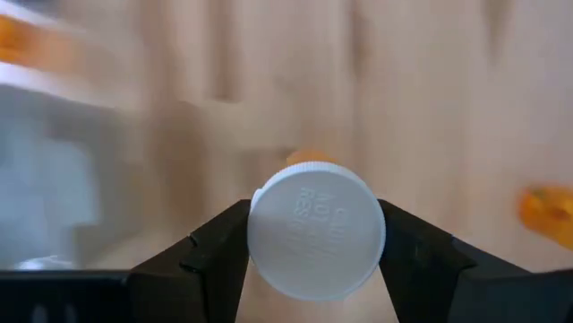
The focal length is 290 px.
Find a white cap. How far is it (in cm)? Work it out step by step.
Pixel: (317, 225)
Edge pixels: (316, 161), (316, 300)
Span in pixels = 300 - 161 = 139 px
Physical span ≈ 4.5 cm
Depth = focal length * physical span / span in pixels = 290 * 4.5 / 139 = 9.4 cm
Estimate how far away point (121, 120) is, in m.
0.254
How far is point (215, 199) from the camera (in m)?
0.254
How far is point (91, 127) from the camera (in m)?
0.257
